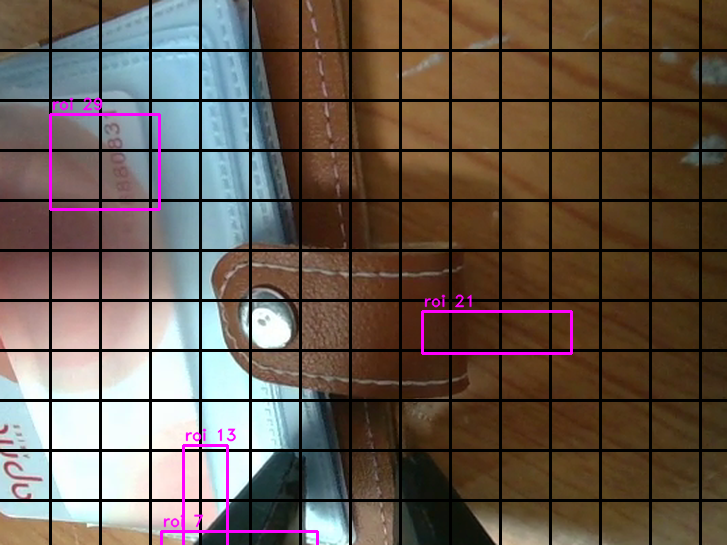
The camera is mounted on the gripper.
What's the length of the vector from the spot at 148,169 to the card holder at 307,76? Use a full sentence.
Going straight from the spot at 148,169 to the card holder at 307,76 covers 2.9 centimetres.
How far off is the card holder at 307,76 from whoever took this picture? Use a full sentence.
From the viewpoint of this photo, the card holder at 307,76 is 7.7 centimetres away.
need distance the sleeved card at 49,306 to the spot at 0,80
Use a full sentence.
The sleeved card at 49,306 and the spot at 0,80 are 3.8 centimetres apart.
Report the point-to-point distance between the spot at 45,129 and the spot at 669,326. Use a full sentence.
The direct distance between the spot at 45,129 and the spot at 669,326 works out to 9.8 centimetres.
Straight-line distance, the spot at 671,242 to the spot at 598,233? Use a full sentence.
A string stretched from the spot at 671,242 to the spot at 598,233 would measure 0.9 centimetres.
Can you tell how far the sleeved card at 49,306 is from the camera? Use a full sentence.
The depth at the sleeved card at 49,306 is 9.3 centimetres.
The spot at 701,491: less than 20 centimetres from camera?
yep
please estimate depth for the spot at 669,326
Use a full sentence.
The spot at 669,326 lies at roughly 7.4 centimetres from the camera.
